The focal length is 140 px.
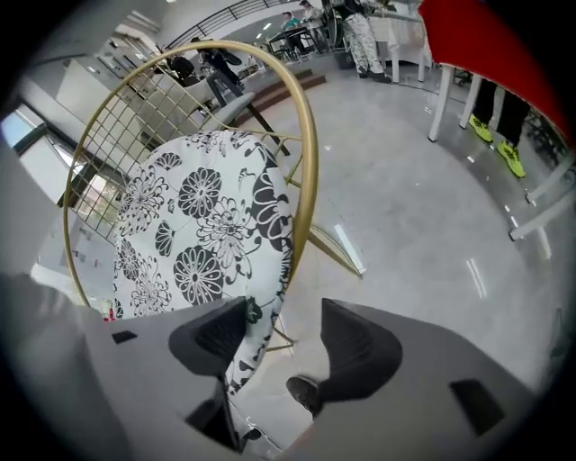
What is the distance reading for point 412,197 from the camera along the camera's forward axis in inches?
22.15
